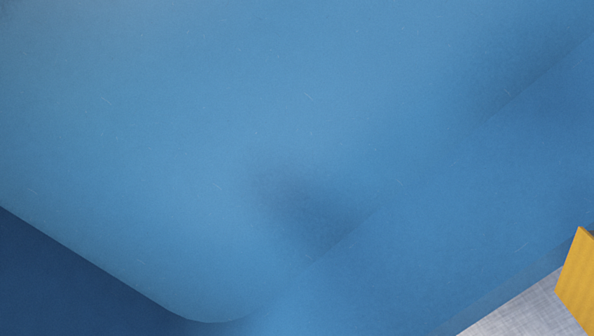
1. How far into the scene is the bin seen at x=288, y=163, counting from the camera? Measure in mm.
188
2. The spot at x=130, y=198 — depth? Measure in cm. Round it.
19
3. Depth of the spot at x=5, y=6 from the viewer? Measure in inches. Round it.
6
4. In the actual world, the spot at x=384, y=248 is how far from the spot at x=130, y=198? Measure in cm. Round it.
11
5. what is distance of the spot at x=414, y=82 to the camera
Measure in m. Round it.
0.17
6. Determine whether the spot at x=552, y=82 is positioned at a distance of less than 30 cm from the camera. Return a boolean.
True
